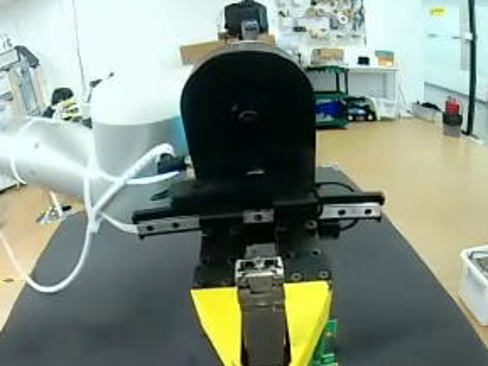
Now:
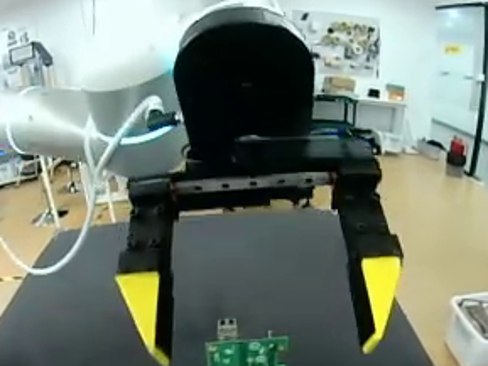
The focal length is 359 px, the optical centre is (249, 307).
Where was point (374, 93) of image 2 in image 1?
[363, 60]
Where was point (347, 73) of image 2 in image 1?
[334, 43]
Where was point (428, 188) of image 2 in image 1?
[426, 149]
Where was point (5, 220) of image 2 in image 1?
[9, 222]
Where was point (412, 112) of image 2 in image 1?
[404, 76]
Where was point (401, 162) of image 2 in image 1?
[397, 127]
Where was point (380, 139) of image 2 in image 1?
[374, 105]
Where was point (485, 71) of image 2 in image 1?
[472, 30]
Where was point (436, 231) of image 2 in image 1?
[439, 190]
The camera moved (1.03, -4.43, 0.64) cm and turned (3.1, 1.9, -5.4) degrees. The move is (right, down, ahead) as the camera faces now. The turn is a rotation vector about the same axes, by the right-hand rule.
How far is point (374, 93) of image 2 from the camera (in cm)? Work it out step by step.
Match in image 1: (363, 60)
Lens distortion: too large to triangulate
Depth by eye ≈ 368.5 cm
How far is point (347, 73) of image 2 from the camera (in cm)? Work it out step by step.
Match in image 1: (334, 43)
Lens distortion: too large to triangulate
Depth by eye ≈ 352.8 cm
